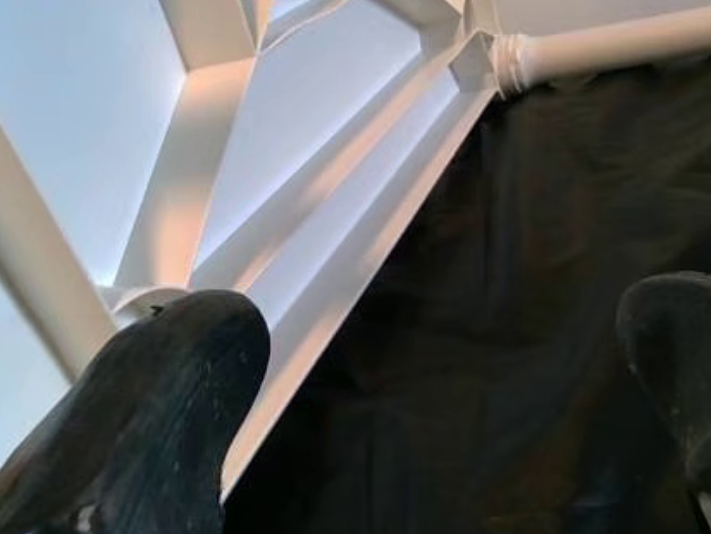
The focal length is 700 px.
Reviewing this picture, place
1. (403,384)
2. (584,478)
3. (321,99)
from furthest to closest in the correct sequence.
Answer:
(321,99), (403,384), (584,478)

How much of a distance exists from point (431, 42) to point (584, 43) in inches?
4.89

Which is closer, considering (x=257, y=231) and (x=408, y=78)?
(x=257, y=231)

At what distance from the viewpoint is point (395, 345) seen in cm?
33.4

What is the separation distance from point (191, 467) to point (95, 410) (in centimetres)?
1.4

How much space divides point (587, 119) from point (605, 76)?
0.07m

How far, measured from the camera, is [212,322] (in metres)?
0.08

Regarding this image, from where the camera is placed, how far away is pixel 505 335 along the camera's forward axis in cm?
31.1

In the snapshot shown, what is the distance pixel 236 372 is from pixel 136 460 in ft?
0.09

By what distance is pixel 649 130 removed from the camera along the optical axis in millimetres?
440

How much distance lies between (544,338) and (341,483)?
0.11 metres

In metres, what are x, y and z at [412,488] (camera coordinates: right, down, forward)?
(0.020, 0.079, 0.250)

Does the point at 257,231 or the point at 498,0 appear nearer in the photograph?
the point at 257,231

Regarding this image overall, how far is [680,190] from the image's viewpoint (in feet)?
1.20

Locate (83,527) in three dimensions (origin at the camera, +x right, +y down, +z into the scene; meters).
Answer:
(-0.022, 0.021, 0.057)

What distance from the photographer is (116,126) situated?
26.2 cm

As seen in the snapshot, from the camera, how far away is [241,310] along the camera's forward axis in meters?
0.09

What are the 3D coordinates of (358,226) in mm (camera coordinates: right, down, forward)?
(2, -24, 399)

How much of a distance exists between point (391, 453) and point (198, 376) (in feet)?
0.67

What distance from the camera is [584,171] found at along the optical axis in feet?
1.39

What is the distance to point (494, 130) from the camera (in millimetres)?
517

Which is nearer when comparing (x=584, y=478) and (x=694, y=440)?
(x=694, y=440)

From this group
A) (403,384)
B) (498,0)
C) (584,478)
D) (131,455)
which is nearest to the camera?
(131,455)
